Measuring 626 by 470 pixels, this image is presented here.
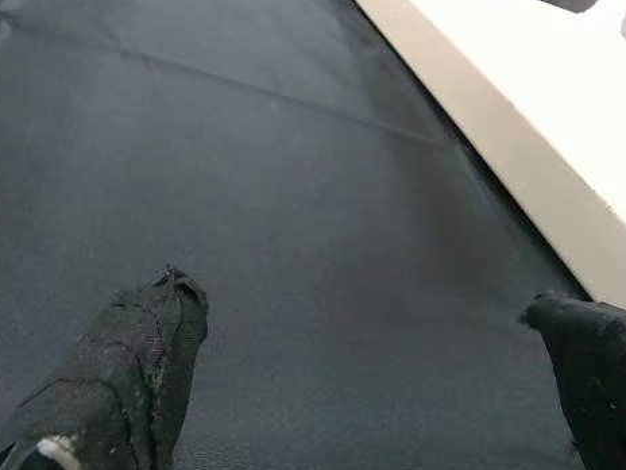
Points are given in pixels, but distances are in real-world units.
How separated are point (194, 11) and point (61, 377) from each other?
1.034ft

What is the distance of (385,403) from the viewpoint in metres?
0.17

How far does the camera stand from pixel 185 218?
0.20 m

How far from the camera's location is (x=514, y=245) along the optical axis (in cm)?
27.0

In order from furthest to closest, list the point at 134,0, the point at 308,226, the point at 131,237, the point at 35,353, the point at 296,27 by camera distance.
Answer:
1. the point at 296,27
2. the point at 134,0
3. the point at 308,226
4. the point at 131,237
5. the point at 35,353

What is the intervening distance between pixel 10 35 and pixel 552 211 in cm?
27.6

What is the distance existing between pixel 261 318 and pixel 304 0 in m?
0.33

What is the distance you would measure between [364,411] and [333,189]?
0.365 feet

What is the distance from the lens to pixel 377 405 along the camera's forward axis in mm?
170

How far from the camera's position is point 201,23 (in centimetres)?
32.8

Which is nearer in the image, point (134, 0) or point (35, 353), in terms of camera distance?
point (35, 353)

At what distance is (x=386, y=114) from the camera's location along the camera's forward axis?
327 mm

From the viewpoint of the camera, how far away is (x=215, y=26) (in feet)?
1.09

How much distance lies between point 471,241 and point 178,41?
19.2 centimetres

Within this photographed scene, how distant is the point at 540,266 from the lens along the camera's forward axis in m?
0.26

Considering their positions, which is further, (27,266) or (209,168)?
(209,168)

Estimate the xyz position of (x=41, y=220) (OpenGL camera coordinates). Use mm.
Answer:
(-88, 5, -178)

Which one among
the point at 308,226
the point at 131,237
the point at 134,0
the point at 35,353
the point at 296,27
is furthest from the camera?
the point at 296,27

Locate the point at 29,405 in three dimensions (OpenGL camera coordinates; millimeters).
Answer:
(-32, -19, -63)

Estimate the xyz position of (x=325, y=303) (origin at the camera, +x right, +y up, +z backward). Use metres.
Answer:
(0.005, -0.025, -0.196)

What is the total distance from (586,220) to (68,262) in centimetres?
22.9

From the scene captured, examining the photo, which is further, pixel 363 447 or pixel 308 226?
pixel 308 226

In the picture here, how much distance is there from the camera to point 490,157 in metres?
0.32
